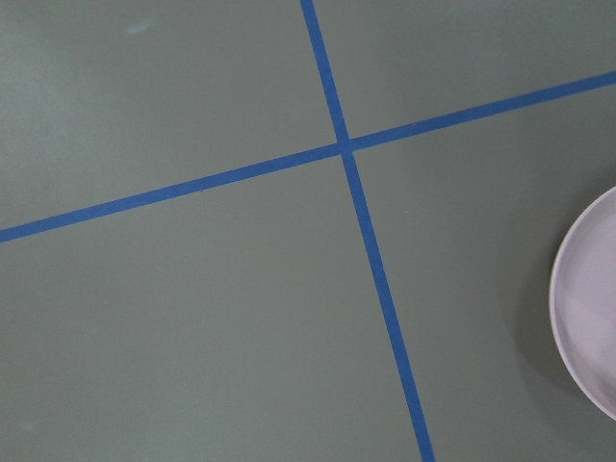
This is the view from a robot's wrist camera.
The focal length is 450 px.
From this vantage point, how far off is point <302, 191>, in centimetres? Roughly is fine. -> 36 centimetres
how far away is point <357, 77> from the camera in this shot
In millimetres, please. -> 367 millimetres
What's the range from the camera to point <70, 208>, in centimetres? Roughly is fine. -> 37 centimetres
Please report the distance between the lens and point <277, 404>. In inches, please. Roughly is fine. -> 14 inches
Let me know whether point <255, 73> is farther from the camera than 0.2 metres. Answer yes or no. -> Yes
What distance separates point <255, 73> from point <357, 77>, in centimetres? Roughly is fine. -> 8 centimetres
